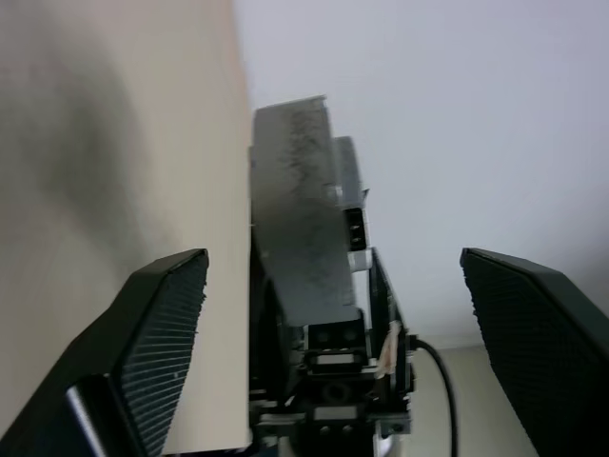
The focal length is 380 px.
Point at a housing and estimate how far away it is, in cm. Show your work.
Pixel: (294, 219)
Opposite edges: (252, 219), (343, 207)
Span in the image = sqrt((343 - 252)**2 + (219 - 207)**2) = 92 px
Actual span ~ 2.5 cm
Depth = focal length * actual span / span in the image = 380 * 2.5 / 92 = 10.3 cm
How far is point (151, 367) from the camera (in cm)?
6.7
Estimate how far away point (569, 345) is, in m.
0.062
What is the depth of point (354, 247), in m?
0.105
